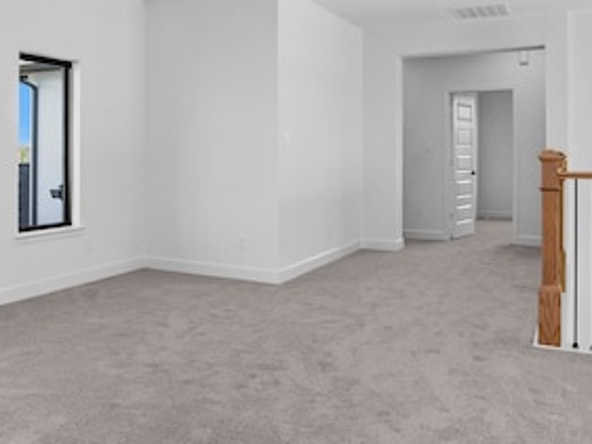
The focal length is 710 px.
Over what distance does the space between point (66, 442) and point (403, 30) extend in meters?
6.71

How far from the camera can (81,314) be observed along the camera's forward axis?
16.2 feet

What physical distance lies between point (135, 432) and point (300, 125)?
4288 millimetres

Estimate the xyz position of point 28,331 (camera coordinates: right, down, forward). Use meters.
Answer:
(-1.71, 0.70, 4.45)

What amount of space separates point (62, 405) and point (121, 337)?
1.16 metres

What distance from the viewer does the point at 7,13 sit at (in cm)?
513

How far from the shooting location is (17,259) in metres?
5.38

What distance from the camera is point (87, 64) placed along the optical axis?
5.98 meters

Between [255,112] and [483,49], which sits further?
[483,49]

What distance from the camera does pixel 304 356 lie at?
4094 mm

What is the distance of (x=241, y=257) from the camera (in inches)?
254

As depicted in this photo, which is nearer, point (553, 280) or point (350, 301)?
point (553, 280)

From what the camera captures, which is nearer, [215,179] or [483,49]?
[215,179]

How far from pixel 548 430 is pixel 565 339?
365 centimetres

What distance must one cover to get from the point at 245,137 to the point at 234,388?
3232mm

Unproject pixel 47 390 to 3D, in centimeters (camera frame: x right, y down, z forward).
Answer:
(-120, 81, 340)

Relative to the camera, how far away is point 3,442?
278 cm

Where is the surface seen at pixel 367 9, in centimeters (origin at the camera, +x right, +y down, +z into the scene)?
(73, -221, 734)

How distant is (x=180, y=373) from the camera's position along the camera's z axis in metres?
3.72

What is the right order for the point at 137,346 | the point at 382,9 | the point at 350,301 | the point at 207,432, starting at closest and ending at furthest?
1. the point at 207,432
2. the point at 137,346
3. the point at 350,301
4. the point at 382,9

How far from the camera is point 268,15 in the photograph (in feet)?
20.2

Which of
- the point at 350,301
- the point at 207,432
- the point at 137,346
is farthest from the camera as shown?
the point at 350,301

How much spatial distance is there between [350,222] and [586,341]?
2.72 meters
